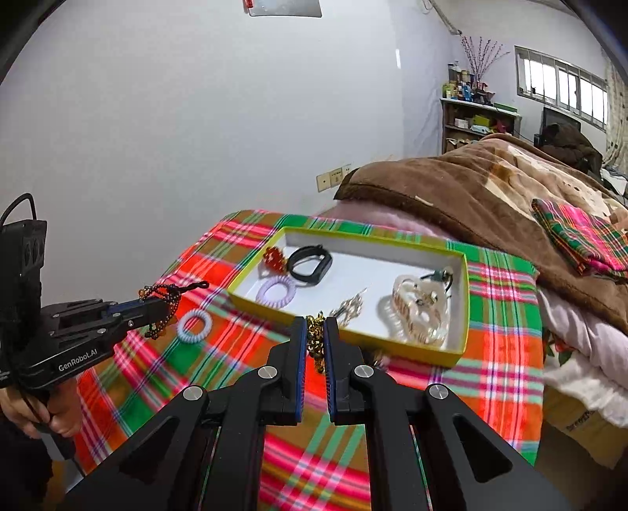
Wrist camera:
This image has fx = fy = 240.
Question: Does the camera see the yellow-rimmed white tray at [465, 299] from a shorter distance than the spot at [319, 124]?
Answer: yes

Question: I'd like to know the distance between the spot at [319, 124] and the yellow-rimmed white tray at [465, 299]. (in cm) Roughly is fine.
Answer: 109 centimetres

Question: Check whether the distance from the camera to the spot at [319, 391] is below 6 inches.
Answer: no

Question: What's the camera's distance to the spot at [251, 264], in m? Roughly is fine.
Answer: 0.33 metres

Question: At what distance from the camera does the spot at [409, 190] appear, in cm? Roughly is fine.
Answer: 44 centimetres

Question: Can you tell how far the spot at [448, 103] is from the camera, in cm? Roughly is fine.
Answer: 155 centimetres

